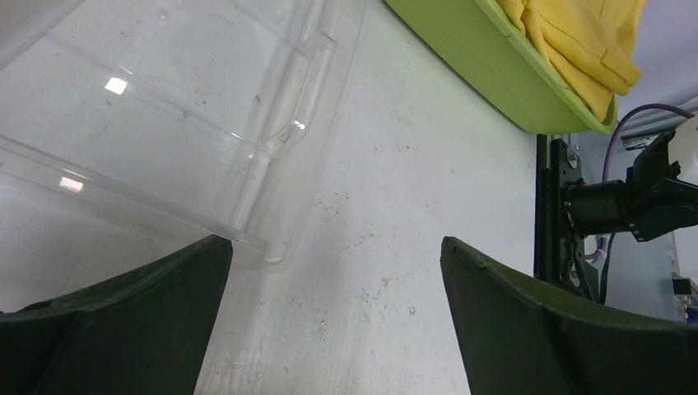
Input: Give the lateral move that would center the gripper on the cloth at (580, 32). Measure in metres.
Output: 0.220 metres right.
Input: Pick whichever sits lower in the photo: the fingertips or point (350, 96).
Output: The fingertips are lower in the photo.
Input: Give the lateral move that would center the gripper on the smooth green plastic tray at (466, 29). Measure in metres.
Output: 0.102 metres right.
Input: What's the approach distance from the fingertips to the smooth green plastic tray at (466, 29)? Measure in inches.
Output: Approximately 8.6 inches.
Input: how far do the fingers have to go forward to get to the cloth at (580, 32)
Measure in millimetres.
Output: About 250 millimetres along the axis.
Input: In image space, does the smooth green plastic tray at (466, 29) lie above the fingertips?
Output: Yes.
